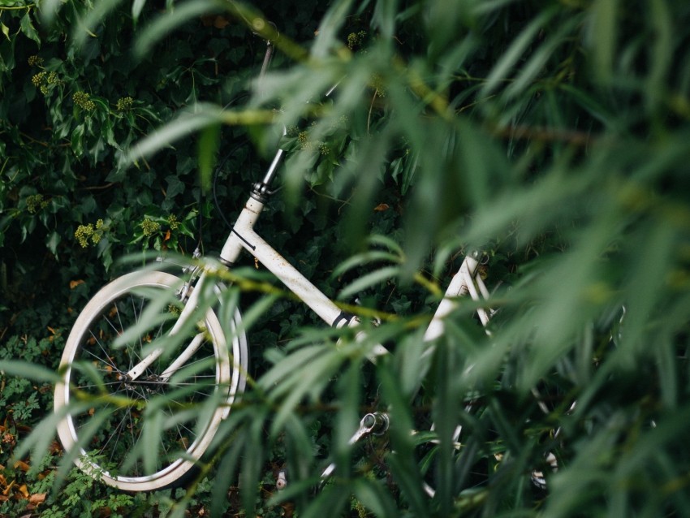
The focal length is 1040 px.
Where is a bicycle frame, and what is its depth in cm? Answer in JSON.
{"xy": [317, 296], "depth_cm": 238.5}
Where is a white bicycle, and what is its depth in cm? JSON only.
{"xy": [184, 360], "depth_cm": 249.8}
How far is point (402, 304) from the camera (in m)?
2.57
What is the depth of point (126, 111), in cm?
256.0
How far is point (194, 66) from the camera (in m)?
2.59
